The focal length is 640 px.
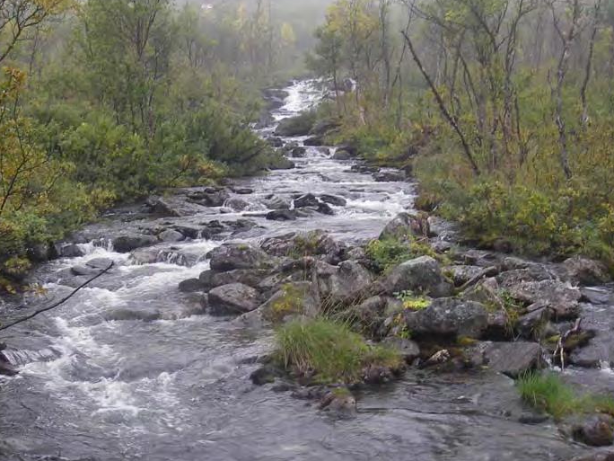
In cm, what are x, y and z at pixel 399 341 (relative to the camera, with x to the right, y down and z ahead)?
(140, 168, 982)

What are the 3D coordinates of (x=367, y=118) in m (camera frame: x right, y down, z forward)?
(3.88, -7.19, 40.77)

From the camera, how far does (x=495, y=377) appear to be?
29.3 ft

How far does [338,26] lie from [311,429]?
127ft

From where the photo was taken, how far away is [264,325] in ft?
36.6

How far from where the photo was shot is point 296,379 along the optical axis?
917cm

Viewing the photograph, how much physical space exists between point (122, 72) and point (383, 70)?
1365 inches

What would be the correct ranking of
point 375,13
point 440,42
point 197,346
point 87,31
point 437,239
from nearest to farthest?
point 197,346 → point 437,239 → point 87,31 → point 440,42 → point 375,13

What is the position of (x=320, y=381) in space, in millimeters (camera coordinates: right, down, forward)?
(180, 2095, 8960)

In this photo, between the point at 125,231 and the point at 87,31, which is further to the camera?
the point at 87,31

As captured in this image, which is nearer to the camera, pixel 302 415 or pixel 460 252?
pixel 302 415

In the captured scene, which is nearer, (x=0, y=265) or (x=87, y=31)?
(x=0, y=265)

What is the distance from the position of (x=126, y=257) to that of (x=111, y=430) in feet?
27.9

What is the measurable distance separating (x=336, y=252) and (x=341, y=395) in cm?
596

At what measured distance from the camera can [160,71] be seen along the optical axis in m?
33.1

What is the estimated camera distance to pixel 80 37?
27.5m

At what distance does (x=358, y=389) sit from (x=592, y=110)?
22240 mm

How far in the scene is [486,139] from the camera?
20899 millimetres

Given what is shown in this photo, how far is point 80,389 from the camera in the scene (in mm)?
9081

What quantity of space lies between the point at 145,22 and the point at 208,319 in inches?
801

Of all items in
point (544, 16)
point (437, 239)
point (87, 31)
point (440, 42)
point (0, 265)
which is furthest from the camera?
point (544, 16)

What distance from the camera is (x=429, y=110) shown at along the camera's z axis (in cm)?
3343

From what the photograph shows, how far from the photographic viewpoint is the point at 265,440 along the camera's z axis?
7678 mm
